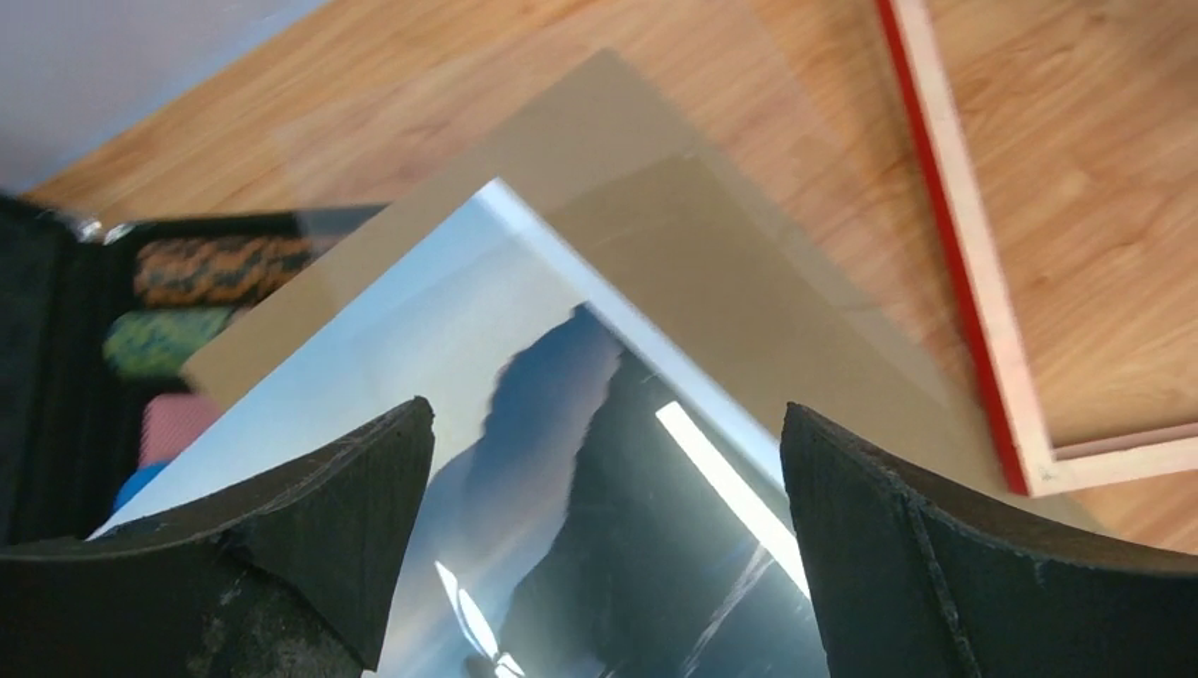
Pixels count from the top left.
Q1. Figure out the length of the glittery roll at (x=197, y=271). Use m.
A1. Roughly 0.101 m.

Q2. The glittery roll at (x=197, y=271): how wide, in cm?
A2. I'd estimate 4.0 cm.

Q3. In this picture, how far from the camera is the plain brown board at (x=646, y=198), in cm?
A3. About 35.3 cm.

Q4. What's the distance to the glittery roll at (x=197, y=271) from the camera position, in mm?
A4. It's 351 mm away.

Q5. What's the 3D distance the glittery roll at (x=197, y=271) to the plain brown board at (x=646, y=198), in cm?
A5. Around 26.4 cm.

